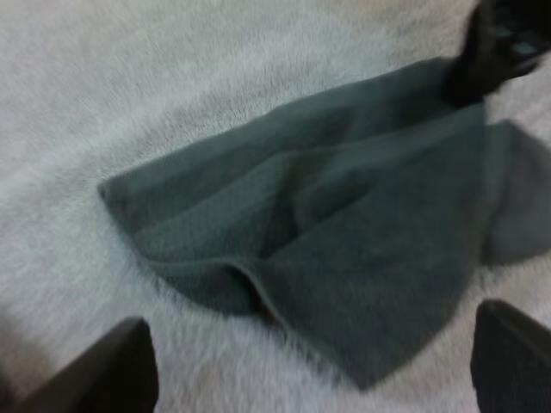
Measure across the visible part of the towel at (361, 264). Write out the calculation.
True size ~ 19.1 cm
Opposite edges: (293, 102), (403, 362)
Apparent size = sqrt((403 - 293)**2 + (362 - 102)**2) = 282 px
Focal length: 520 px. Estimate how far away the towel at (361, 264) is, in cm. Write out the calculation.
Depth = focal length * true size / apparent size = 520 * 19.1 / 282 = 35.2 cm
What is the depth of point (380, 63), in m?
0.40
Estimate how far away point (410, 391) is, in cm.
32.3
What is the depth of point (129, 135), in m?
0.35
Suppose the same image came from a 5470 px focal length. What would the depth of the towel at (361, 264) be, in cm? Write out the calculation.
Depth = focal length * true size / apparent size = 5470 * 19.1 / 282 = 370.5 cm
